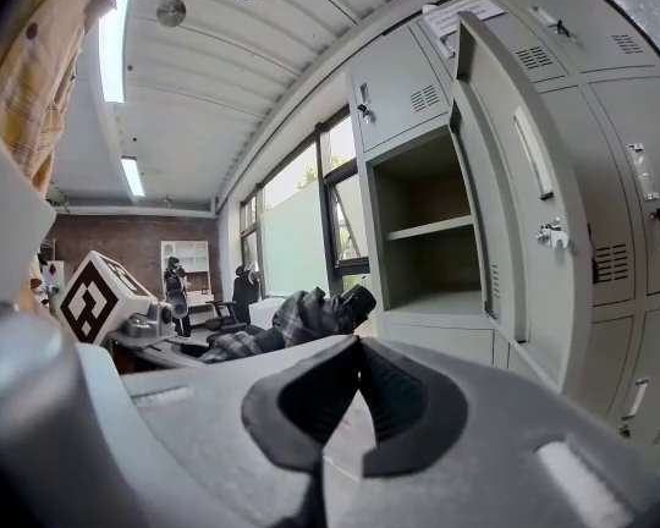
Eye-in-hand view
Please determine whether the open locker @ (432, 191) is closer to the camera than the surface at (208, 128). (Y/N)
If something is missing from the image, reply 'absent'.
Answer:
Y
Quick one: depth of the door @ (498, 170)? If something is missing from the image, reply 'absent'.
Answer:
about 16.4 centimetres
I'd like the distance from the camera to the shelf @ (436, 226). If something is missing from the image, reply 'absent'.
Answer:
about 39.4 centimetres
